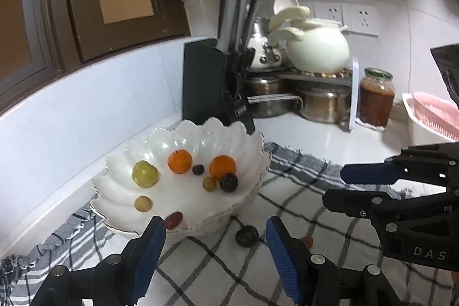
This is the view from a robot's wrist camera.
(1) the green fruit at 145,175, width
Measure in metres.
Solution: 0.049 m
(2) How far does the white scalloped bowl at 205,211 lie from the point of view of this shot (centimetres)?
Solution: 29.2 cm
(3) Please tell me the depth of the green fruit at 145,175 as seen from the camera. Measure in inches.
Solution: 13.4 in
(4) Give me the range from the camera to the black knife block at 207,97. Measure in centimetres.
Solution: 39.4 cm
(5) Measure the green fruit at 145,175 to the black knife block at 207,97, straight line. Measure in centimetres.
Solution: 19.5 cm
